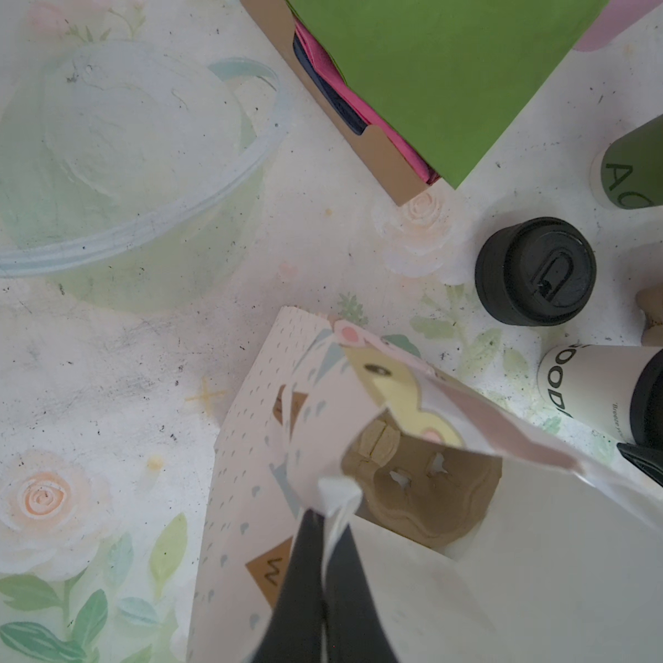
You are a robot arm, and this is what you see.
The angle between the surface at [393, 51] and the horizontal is 7 degrees.
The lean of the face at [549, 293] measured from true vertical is 87 degrees.
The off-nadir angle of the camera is 13 degrees.
